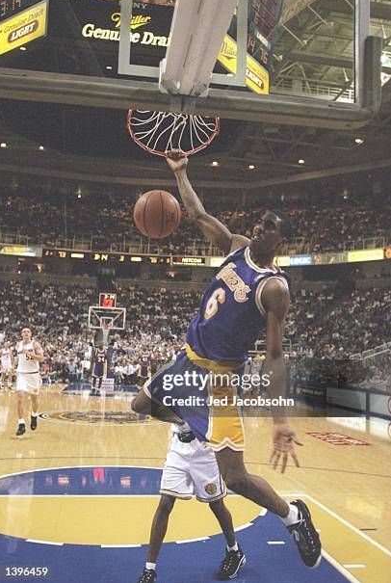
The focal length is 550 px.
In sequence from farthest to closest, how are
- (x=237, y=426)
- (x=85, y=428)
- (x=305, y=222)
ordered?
(x=85, y=428) → (x=305, y=222) → (x=237, y=426)

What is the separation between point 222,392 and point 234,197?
231cm

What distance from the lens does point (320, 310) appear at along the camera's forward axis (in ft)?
22.2

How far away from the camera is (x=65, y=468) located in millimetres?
4960

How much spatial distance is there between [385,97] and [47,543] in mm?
3796

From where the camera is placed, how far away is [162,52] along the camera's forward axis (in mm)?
3018

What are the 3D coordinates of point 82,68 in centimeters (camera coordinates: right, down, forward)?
(-61, -121, 299)

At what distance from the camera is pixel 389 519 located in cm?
382

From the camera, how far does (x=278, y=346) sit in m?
2.56

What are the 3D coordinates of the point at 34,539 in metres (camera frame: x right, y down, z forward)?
(-0.95, 1.45, 3.23)

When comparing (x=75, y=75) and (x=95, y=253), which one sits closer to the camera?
(x=75, y=75)

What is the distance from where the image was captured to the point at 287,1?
3.76m

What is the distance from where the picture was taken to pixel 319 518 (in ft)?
12.5

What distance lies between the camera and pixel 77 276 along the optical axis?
602 centimetres

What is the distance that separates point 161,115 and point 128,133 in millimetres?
260

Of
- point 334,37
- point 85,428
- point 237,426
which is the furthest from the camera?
point 85,428

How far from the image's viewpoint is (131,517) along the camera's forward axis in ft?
12.1

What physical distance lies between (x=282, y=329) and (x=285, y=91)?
4.89ft

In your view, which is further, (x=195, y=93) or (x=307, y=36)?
(x=307, y=36)

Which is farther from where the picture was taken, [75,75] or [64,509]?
[64,509]

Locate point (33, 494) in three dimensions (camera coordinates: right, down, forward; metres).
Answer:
(-1.21, 1.52, 4.12)

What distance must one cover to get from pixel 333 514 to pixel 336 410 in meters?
5.10

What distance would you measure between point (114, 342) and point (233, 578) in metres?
5.05
